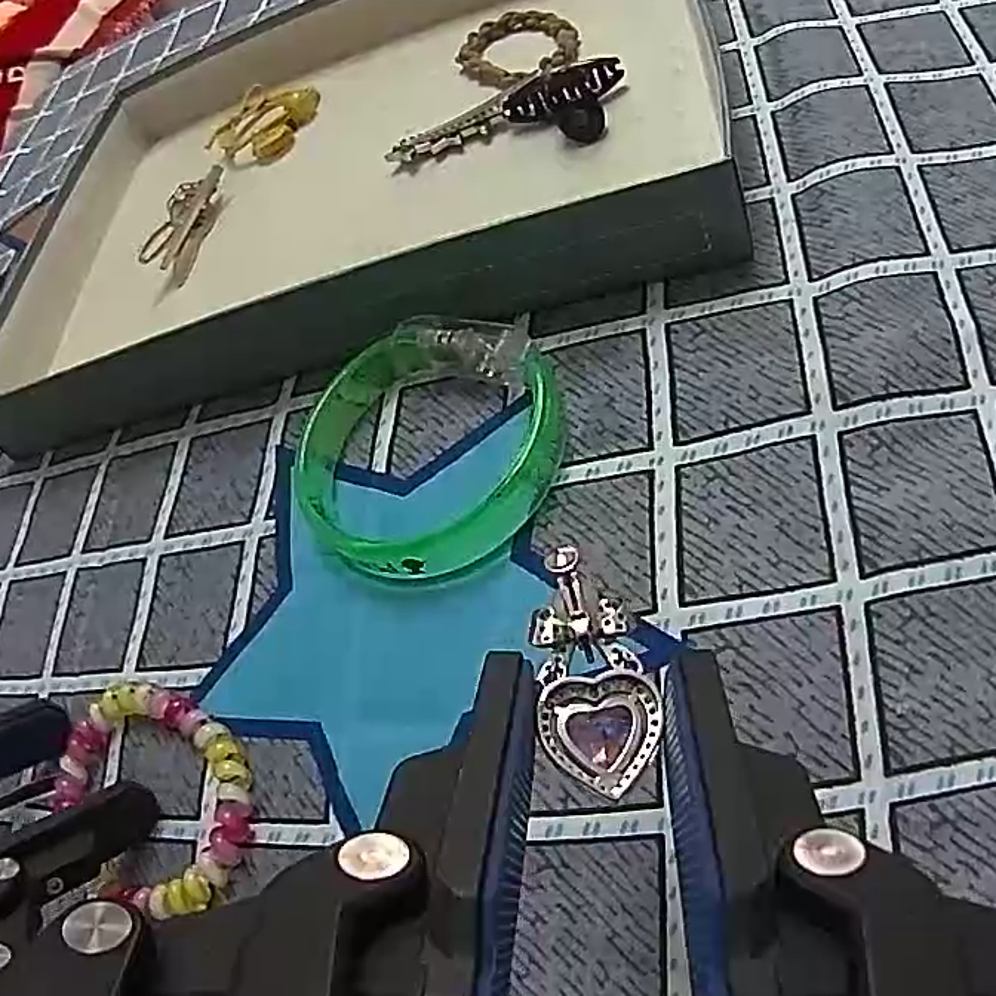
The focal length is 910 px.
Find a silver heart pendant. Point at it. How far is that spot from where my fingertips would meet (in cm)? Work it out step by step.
Where the fingertips would meet: pixel (599, 705), depth ≈ 12.9 cm
Silver heart pendant: pixel (603, 722), depth ≈ 12.9 cm
Ahead = object depth - fingertip depth = 12.9 - 12.9 = 0.0 cm
Right of the fingertips ≈ 0.1 cm
Down from the fingertips ≈ 0.2 cm
Total distance = sqrt(ahead^2 + right^2 + down^2) = sqrt(0.0^2 + 0.1^2 + 0.2^2) = 0.2 cm
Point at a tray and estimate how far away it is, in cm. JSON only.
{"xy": [323, 246], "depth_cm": 30.7}
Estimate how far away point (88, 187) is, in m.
0.38
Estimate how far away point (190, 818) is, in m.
0.20
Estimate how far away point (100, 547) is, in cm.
26.7
